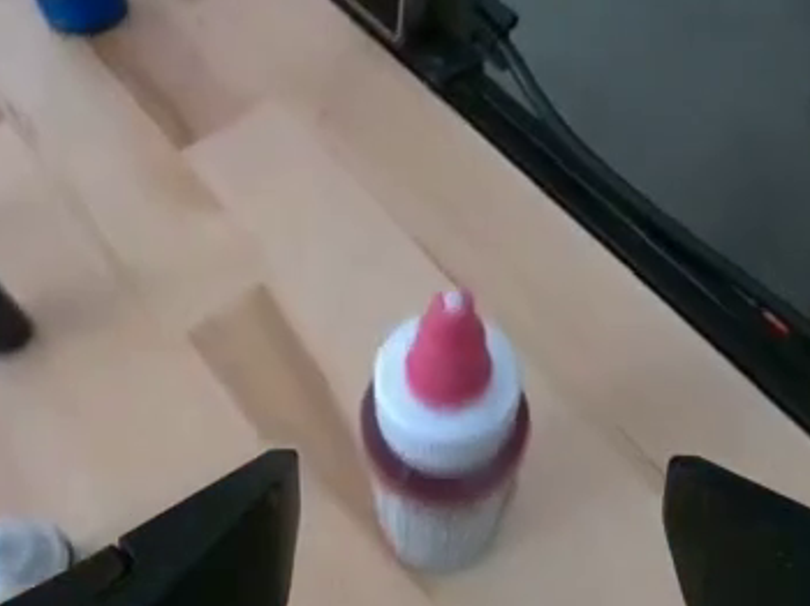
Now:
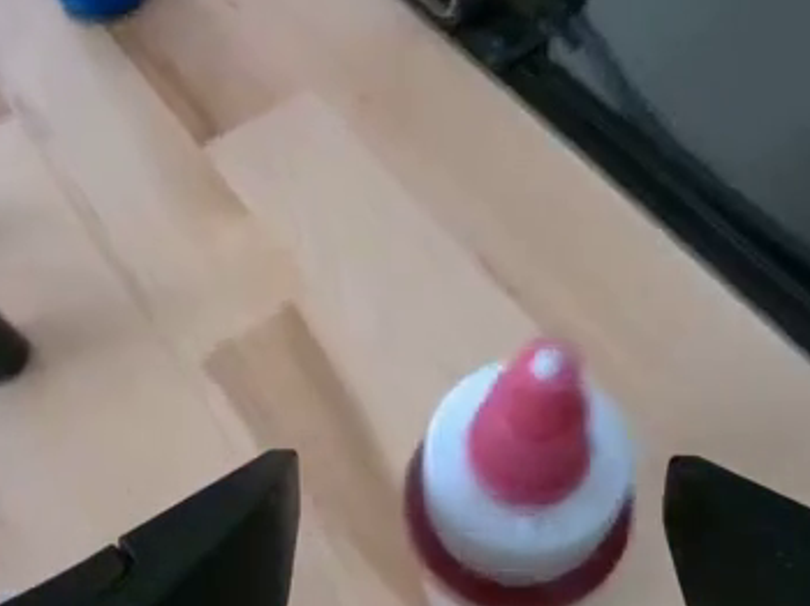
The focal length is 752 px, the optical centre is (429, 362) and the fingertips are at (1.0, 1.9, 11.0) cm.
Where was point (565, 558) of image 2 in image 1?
[479, 450]
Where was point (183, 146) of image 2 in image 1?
[163, 150]
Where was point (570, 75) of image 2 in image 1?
[500, 90]
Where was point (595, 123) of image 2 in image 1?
[522, 130]
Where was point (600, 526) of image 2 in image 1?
[502, 422]
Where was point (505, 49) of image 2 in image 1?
[444, 68]
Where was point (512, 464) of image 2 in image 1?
[436, 378]
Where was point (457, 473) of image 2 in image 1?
[398, 389]
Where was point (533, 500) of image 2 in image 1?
[451, 404]
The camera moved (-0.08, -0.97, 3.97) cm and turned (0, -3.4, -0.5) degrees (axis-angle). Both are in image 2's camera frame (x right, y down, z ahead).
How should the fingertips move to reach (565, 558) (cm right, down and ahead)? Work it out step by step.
Match in image 1: (479, 450)
Lens distortion: small
Corrected for the turn = (479, 450) rotated by (0, 3.4, 0.5) degrees = (523, 451)
Parallax in y = 451 - 558 = -107 px
Pixels from centre = 451 - 362 = 89 px
Depth = (focal length × move down - pixels from centre × move ahead) / parallax = (752 × (-0.97) - 89 × 3.97) / (-107) = (-729.44 - 353.33) / (-107) = -1082.77 / (-107) = 10.1 cm
Right of the camera = (x - centre x) × depth / focal length = (565 - 429) × 10.1 / 752 = 1.8 cm
Down from the camera = (y - centre y) × depth / focal length = (558 - 362) × 10.1 / 752 = 2.6 cm
From the fingertips = (right, down, depth) - fingertips = (1.8, 2.6, 10.1) - (1.0, 1.9, 11.0) = (0.8, 0.7, -0.9) cm
If I closed now, would that point be between the fingertips? yes
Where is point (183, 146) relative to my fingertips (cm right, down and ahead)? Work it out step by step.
Match in image 1: (163, 150)
Lens distortion: small
Corrected for the turn = (163, 150) rotated by (0, 3.4, 0.5) degrees = (214, 152)
Parallax in x = 214 - 183 = 31 px
Pixels from centre = 214 - 429 = -215 px
Depth = (focal length × move right - pixels from centre × move ahead) / parallax = (752 × (-0.08) - (-215) × 3.97) / 31 = (-60.16 - (-853.55)) / 31 = 793.39 / 31 = 25.6 cm
Right of the camera = (x - centre x) × depth / focal length = (183 - 429) × 25.6 / 752 = -8.4 cm
Down from the camera = (y - centre y) × depth / focal length = (146 - 362) × 25.6 / 752 = -7.4 cm
From the fingertips = (right, down, depth) - fingertips = (-8.4, -7.4, 25.6) - (1.0, 1.9, 11.0) = (-9.4, -9.3, 14.6) cm
If I closed now, would that point be between the fingertips? no
